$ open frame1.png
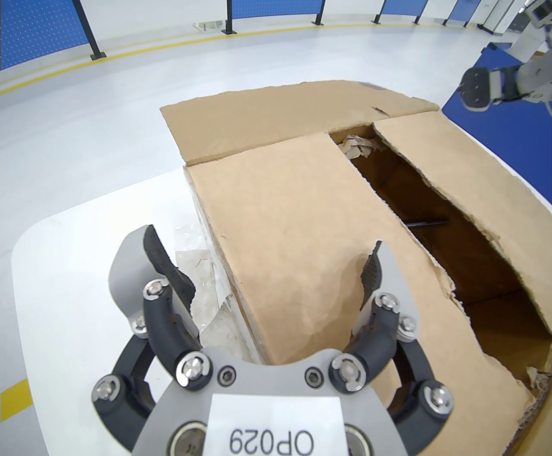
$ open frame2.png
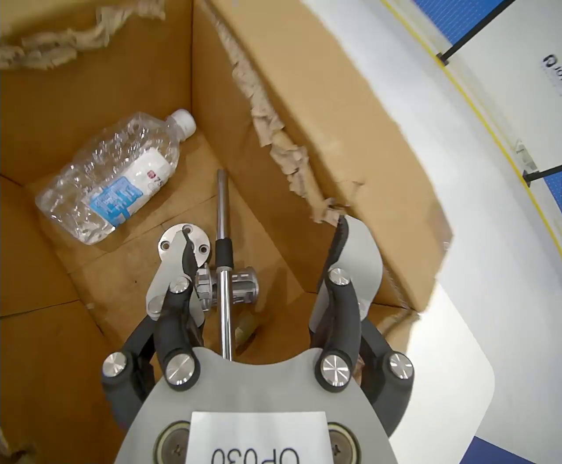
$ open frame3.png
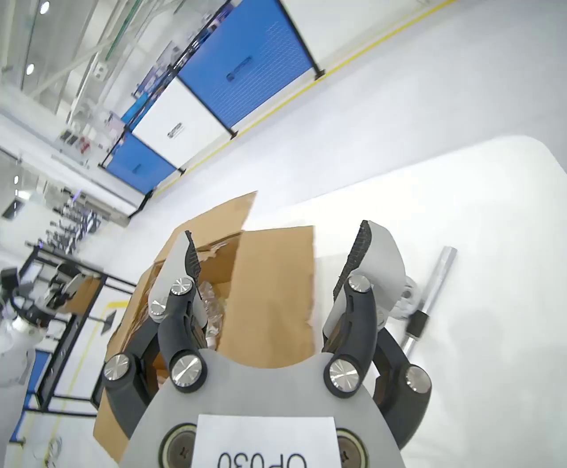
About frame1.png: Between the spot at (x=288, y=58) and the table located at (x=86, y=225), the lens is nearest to the table located at (x=86, y=225).
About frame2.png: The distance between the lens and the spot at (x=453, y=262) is 50.3 inches.
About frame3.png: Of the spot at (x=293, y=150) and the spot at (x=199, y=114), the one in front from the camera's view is the spot at (x=293, y=150).
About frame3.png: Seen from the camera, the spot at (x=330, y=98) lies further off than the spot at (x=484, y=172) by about 67.9 inches.
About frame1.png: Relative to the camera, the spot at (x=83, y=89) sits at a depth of 59.0 inches.
